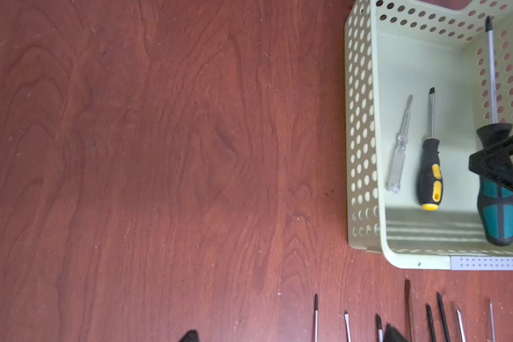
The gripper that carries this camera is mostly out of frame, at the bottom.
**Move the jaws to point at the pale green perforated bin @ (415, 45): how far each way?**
6.7 in right, 3.6 in up

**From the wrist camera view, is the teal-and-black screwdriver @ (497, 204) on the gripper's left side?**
no

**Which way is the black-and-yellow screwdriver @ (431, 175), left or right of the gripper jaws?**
right

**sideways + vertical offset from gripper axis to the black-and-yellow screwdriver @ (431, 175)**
6.3 in right, 1.5 in down

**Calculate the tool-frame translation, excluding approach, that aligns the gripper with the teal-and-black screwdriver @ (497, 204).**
7.4 in right, 1.3 in down

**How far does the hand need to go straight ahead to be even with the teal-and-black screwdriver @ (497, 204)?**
5.7 in

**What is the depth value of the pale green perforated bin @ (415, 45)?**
14.3 in

